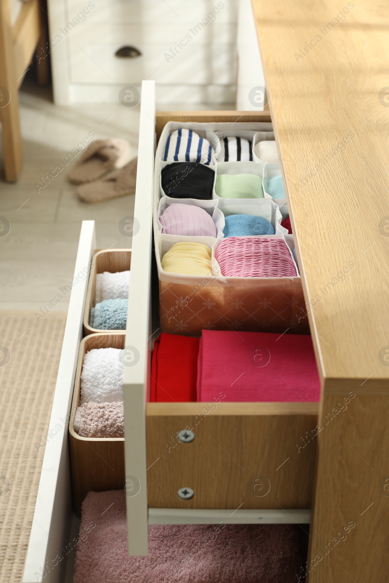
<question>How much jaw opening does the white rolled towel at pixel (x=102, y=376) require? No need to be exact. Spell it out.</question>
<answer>seven centimetres</answer>
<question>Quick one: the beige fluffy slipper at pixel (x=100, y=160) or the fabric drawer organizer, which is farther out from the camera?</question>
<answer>the beige fluffy slipper</answer>
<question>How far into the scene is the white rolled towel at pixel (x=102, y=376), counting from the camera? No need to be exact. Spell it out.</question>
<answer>one hundred four centimetres</answer>
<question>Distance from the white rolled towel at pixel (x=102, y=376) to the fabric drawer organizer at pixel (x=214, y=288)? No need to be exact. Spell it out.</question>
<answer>twenty centimetres</answer>
